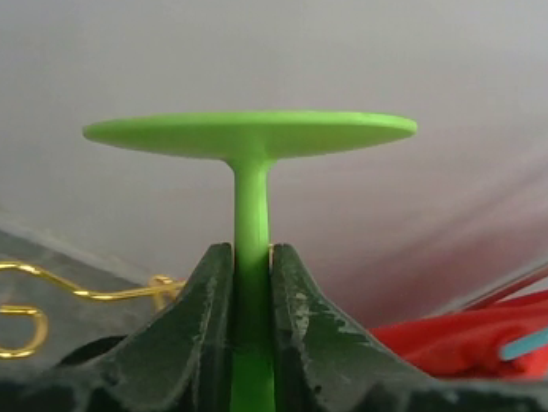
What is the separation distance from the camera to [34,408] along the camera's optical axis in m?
0.033

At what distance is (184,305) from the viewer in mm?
105

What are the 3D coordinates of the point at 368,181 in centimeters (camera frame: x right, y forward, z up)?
(9.6, 63.3, 2.6)

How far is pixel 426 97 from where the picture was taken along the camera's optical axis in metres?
0.553

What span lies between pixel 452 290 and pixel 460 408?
2.758 feet

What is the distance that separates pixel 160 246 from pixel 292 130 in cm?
57.0

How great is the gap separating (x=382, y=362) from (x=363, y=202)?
0.582 metres

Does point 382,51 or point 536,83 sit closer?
point 382,51

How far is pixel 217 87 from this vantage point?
51.9 centimetres

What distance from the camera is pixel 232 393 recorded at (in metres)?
0.121

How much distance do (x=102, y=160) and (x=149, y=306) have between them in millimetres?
210

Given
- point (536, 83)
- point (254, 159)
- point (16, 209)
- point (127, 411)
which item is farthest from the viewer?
point (16, 209)

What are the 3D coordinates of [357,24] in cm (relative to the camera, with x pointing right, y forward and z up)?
(6.6, 48.5, 14.4)

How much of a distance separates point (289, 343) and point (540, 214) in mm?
706

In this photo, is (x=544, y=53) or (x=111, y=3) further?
(x=544, y=53)

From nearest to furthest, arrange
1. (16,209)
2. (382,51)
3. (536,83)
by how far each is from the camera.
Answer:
(382,51), (536,83), (16,209)

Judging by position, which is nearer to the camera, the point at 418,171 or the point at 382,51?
the point at 382,51

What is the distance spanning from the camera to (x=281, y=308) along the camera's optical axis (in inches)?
4.11

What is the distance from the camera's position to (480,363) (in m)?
0.516

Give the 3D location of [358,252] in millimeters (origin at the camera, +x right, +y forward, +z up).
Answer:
(99, 730, -54)

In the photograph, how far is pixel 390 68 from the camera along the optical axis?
0.524 metres

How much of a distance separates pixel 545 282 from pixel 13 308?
57.5 centimetres

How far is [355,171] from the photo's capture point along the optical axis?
619 millimetres
